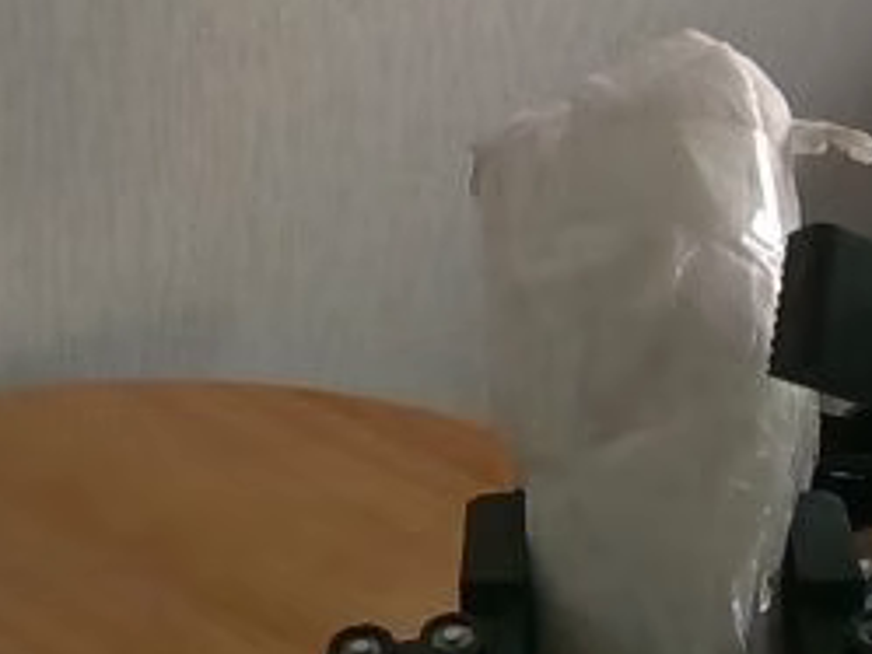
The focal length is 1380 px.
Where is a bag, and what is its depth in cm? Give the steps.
Location: (660, 351)
Endpoints: (489, 390), (813, 430)
Apparent size = √((813 − 489)² + (430 − 390)²) = 326 px
Actual size ≈ 4.1 cm
Depth = focal length × actual size / apparent size = 1380 × 4.1 / 326 = 17.4 cm
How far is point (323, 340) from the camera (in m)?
0.74
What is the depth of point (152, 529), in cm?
50.7
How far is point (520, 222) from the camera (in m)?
0.18
